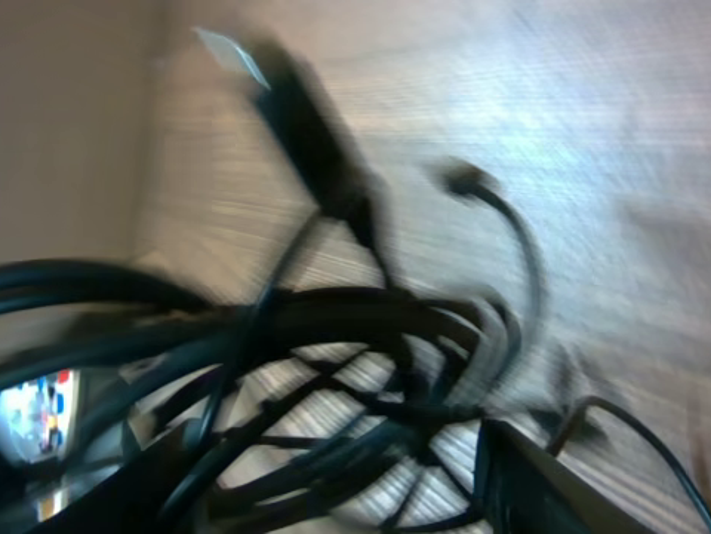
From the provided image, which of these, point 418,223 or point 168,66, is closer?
point 418,223

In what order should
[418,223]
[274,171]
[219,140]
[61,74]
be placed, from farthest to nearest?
[61,74] > [219,140] > [274,171] > [418,223]

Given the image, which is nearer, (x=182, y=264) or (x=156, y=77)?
(x=182, y=264)

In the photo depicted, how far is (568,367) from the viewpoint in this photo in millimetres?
212

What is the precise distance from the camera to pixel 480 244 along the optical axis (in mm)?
250

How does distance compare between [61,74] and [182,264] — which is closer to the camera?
[182,264]

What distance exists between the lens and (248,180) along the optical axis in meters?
0.46

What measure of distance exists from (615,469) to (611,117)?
14.5 cm

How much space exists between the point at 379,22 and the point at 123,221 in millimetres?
585

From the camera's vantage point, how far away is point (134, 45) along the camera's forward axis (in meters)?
0.70

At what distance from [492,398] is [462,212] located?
0.10 metres

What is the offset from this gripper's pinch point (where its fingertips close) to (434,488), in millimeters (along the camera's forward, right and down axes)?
(171, 45, 88)

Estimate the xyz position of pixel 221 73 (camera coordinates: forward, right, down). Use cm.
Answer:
(52.8, -14.9, -21.4)

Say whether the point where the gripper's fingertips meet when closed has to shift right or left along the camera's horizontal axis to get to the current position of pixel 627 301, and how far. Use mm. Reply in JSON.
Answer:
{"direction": "right", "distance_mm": 111}

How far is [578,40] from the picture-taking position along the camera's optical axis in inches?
8.43

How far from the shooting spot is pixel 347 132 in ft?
1.13

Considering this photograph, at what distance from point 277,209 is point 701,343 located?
12.57 inches

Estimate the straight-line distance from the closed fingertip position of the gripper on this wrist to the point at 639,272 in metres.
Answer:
0.15

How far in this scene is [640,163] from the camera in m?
0.19

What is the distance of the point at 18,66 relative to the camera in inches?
24.61

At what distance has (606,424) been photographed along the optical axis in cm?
19.8

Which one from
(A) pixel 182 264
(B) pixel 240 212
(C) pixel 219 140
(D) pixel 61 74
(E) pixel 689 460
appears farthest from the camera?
(D) pixel 61 74

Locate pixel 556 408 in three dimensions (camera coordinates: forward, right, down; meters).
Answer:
(0.214, 0.089, 0.063)

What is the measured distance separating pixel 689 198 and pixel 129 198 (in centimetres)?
75.0

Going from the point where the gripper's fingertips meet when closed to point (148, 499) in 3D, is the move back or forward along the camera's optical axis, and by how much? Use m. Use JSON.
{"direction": "back", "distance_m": 0.028}

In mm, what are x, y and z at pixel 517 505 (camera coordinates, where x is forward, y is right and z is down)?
(78, 26, 39)

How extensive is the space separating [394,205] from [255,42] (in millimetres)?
272
